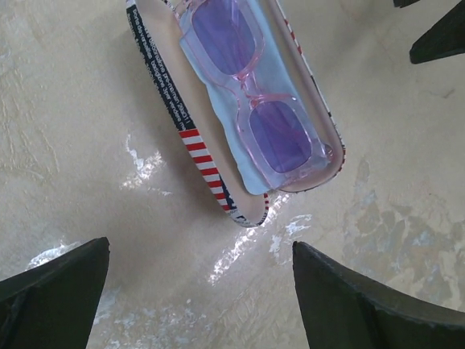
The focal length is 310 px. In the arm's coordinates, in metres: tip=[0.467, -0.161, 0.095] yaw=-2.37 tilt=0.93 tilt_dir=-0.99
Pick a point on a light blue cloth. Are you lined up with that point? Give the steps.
Light blue cloth: at (277, 81)
Where the gripper would land if it went straight down: (177, 237)
Gap right in the picture ~ 0.058 m
Gap up in the picture ~ 0.103 m
Picture right, in the arm's axes = (cos(yaw), sin(yaw)) = (cos(-2.37), sin(-2.37)) = (-0.717, -0.697)
Picture up, in the arm's axes = (-sin(yaw), cos(yaw)) = (0.697, -0.717)
Move = gap right * picture right + gap up * picture up = 0.058 * (-0.717, -0.697) + 0.103 * (0.697, -0.717) = (0.030, -0.114) m
Goal = tip + move = (0.467, -0.161) + (0.030, -0.114) = (0.497, -0.275) m
Length of the move = sqrt(0.030**2 + (-0.114)**2) = 0.118 m
Lined up (within 0.02 m)? 0.118 >= 0.02, so no
